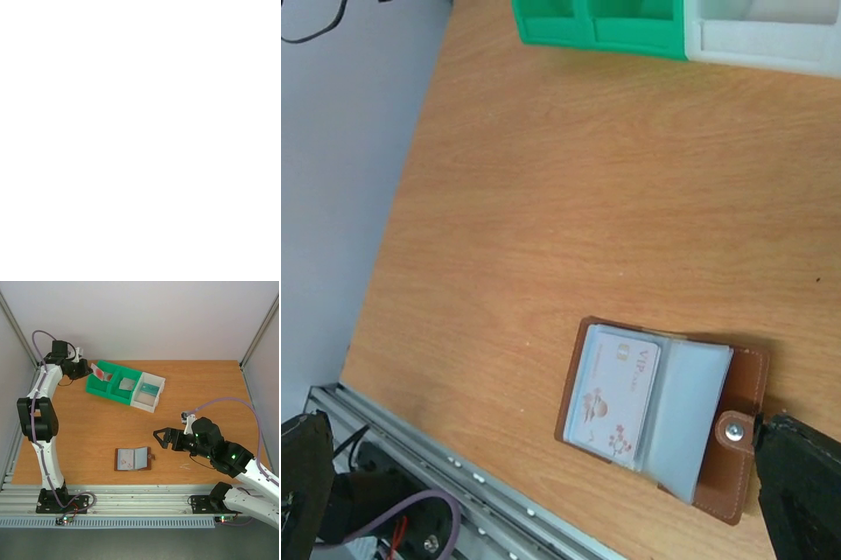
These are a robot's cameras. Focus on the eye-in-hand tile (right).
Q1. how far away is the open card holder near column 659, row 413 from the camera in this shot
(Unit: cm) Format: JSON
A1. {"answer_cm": 31.5}

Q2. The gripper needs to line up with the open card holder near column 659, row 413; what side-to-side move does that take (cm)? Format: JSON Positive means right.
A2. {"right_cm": 8.1}

